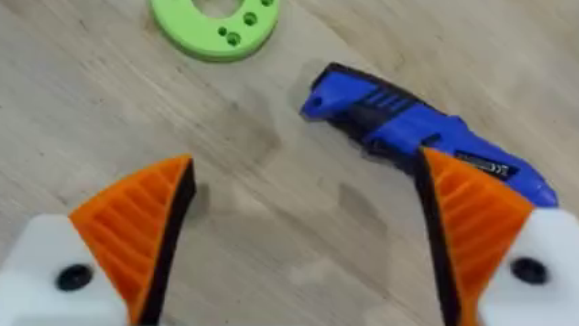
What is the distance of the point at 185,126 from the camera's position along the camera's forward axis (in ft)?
1.12

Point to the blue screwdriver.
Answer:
(425, 142)

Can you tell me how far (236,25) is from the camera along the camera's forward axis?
1.101 feet

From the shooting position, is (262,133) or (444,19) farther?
(444,19)

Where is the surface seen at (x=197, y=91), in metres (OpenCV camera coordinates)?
(-0.065, -0.051, 0.345)

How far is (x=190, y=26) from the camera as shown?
1.075ft

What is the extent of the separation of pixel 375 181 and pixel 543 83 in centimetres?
17.9

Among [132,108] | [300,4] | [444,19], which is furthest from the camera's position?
[444,19]

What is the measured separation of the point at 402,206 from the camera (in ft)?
1.23

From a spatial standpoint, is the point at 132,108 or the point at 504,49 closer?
the point at 132,108

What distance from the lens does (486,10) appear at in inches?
16.21

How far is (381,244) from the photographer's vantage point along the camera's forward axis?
0.37m

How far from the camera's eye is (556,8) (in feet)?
1.41

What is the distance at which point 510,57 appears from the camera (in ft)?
1.35

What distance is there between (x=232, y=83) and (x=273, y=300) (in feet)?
0.51

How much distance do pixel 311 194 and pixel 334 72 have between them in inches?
3.51

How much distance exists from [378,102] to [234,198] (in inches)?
4.68

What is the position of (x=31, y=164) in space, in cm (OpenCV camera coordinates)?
(-16.5, 0.1, 31.5)
